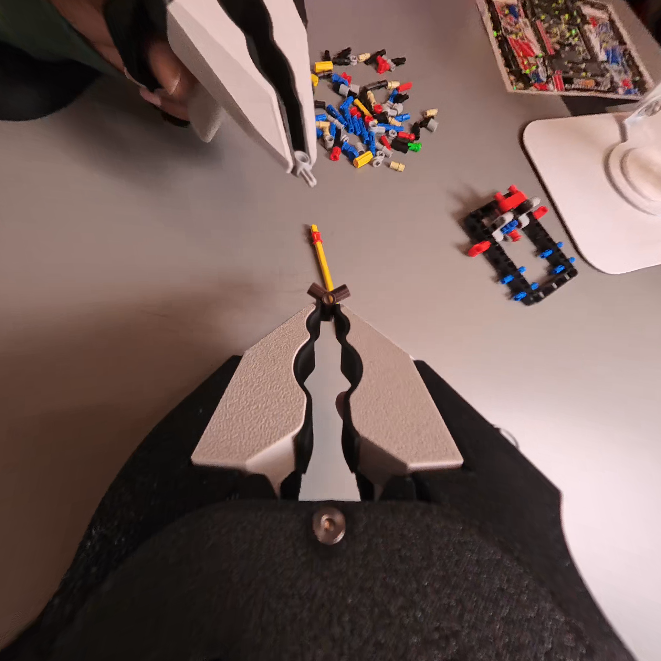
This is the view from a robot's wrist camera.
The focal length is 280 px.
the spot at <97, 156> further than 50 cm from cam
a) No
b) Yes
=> a
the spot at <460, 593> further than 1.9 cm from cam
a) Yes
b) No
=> a
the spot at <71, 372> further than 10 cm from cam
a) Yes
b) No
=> a
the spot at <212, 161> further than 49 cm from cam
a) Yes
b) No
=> b
